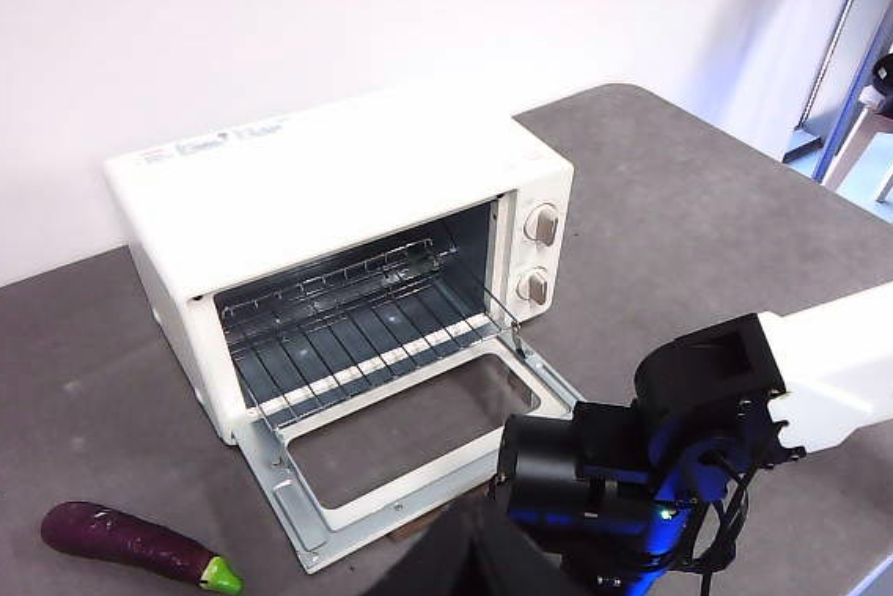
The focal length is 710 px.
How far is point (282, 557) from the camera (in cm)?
58.9
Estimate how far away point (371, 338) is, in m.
0.714
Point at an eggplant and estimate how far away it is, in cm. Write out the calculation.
Position in the image: (87, 530)
Edges: (44, 519), (228, 566)
Size in the image = sqrt((228 - 44)^2 + (566 - 519)^2) = 190 px
Physical size: about 15.2 cm
Depth = focal length * physical size / size in the image = 710 * 15.2 / 190 = 56.8 cm
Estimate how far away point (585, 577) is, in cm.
44.7
